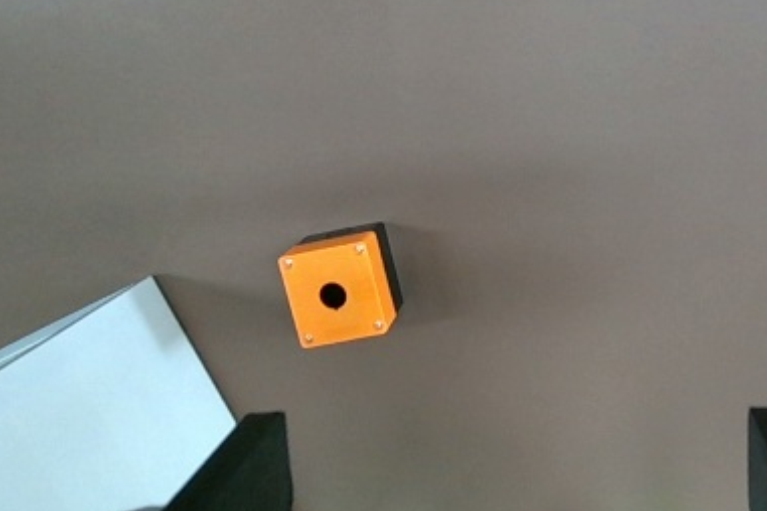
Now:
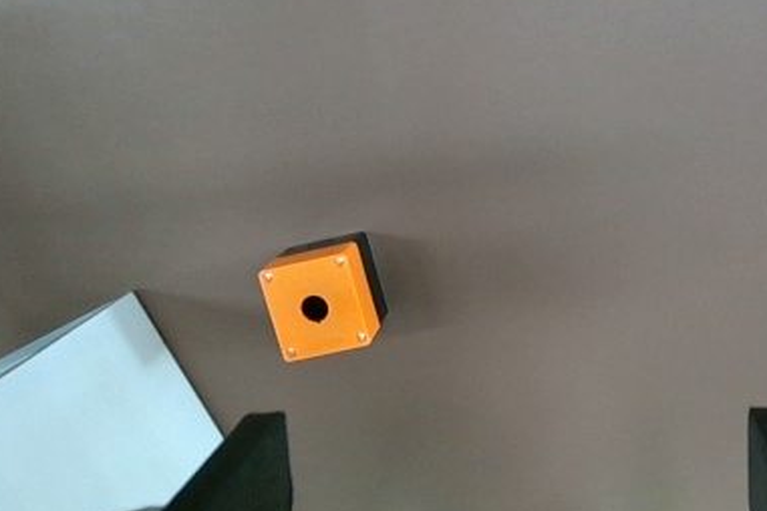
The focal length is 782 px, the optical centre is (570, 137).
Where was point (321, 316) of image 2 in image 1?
[338, 304]
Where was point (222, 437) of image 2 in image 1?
[228, 431]
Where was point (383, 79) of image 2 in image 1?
[405, 72]
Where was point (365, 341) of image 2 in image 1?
[382, 329]
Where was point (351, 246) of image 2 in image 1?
[370, 235]
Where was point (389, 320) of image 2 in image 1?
[405, 310]
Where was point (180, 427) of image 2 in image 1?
[196, 411]
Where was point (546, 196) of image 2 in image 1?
[563, 191]
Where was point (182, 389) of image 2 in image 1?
[197, 374]
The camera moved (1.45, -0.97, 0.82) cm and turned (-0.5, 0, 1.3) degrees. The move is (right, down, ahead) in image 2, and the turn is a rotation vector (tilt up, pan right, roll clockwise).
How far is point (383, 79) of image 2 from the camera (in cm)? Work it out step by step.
In image 1: (405, 72)
Lens distortion: small
Without the rotation = (405, 72) rotated by (0.5, 0, -1.3) degrees = (403, 69)
Shift in x = 403 − 383 = 20 px
Pixels from centre = 403 − 570 = -167 px
Depth = (focal length × move right − pixels from centre × move ahead) ÷ shift = (782 × 1.45 − (-167) × 0.82) ÷ 20 = (1133.9 − (-136.94)) ÷ 20 = 1270.84 ÷ 20 = 63.5 cm
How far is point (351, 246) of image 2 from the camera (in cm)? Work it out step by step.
In image 1: (370, 235)
Lens distortion: small
Without the rotation = (370, 235) rotated by (0.5, 0, -1.3) degrees = (372, 233)
Shift in x = 372 − 351 = 21 px
Pixels from centre = 372 − 570 = -198 px
Depth = (focal length × move right − pixels from centre × move ahead) ÷ shift = (782 × 1.45 − (-198) × 0.82) ÷ 21 = (1133.9 − (-162.36)) ÷ 21 = 1296.26 ÷ 21 = 61.7 cm
